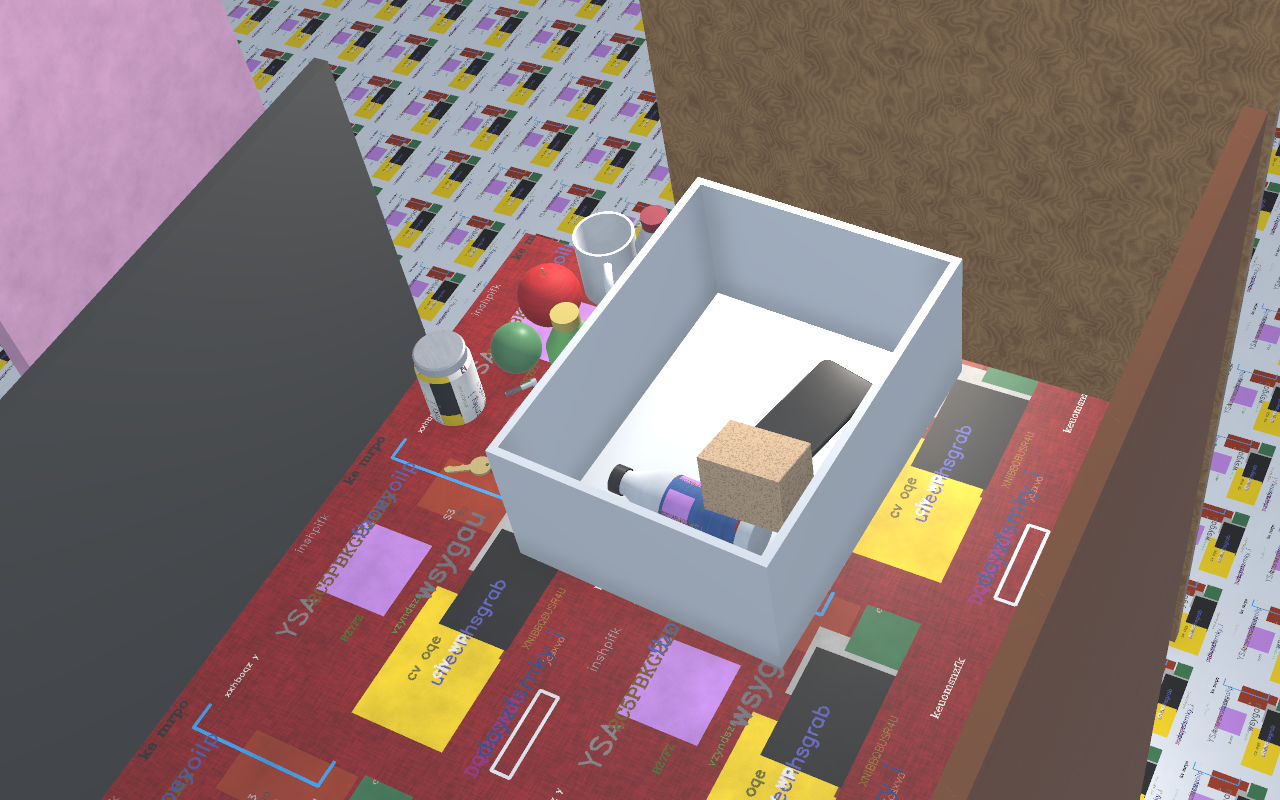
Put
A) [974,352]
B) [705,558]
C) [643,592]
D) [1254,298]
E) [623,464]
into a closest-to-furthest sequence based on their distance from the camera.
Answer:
[705,558]
[643,592]
[623,464]
[974,352]
[1254,298]

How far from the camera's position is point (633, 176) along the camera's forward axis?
3428mm

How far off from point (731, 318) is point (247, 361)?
57.9cm

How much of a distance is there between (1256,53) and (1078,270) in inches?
16.45

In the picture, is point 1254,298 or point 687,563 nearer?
point 687,563

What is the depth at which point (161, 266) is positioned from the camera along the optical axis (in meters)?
1.809

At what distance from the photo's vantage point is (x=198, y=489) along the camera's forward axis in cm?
197.7

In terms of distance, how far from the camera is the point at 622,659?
1.612 metres

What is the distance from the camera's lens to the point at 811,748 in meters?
1.524

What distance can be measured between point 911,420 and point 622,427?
30.9cm

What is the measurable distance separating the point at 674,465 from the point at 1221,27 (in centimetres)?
71.9

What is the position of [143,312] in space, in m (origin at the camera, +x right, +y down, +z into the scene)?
(-0.531, -0.094, 1.805)

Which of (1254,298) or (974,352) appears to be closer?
(974,352)

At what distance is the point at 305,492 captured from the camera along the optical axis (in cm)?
217.6

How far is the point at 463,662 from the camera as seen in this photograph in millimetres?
1635

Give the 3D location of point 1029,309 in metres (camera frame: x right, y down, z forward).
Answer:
(0.505, -0.117, 2.188)

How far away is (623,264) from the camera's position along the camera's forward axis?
1862 mm
